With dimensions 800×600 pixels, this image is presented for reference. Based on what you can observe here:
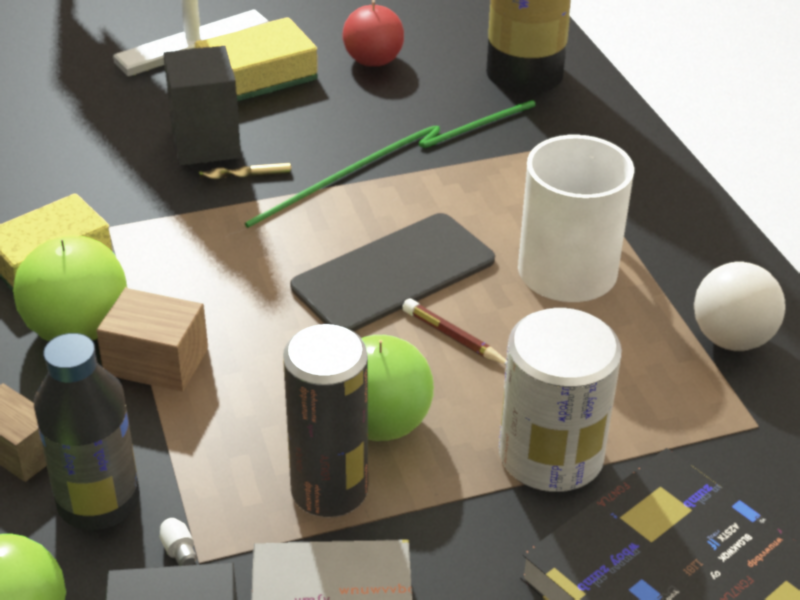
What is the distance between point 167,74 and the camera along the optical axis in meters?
1.200

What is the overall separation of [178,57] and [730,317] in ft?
1.745

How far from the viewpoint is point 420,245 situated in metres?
1.141

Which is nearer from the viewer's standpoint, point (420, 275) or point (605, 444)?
point (605, 444)

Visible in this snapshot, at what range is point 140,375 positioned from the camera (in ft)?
3.350

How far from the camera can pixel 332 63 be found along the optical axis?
1369 millimetres

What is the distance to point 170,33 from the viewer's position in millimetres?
1408

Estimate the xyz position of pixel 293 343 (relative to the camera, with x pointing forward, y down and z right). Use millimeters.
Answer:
(865, 27, -67)

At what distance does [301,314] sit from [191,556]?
255 millimetres

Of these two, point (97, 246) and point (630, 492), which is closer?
point (630, 492)

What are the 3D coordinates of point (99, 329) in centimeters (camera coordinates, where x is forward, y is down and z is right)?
(100.2, 2.1, -21.8)

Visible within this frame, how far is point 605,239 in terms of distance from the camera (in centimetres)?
106.8

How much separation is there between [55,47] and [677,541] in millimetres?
826

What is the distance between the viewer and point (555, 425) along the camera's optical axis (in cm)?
90.5

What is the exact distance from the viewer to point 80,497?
35.51 inches

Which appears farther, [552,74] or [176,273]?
[552,74]

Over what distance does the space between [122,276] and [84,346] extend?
19.1 cm
